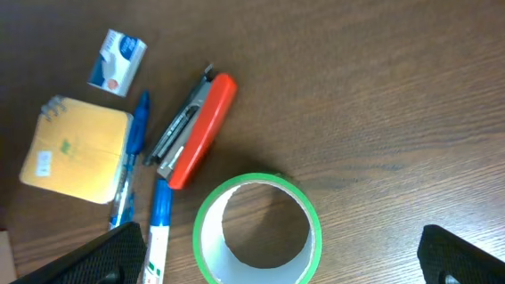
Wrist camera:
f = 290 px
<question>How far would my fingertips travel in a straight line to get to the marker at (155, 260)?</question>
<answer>about 18.8 cm</answer>
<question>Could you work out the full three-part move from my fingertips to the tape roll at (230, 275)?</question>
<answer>left 3.9 cm / down 11.4 cm / forward 7.7 cm</answer>
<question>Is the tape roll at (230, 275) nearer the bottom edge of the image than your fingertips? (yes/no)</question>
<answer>yes</answer>
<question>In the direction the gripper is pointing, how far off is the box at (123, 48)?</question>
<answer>about 18.5 cm</answer>
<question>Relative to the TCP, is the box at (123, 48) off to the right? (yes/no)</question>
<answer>no</answer>
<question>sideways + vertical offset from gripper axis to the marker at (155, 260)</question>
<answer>left 10.4 cm / down 12.2 cm</answer>
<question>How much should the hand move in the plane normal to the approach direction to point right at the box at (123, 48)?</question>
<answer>left 14.0 cm / up 3.3 cm</answer>
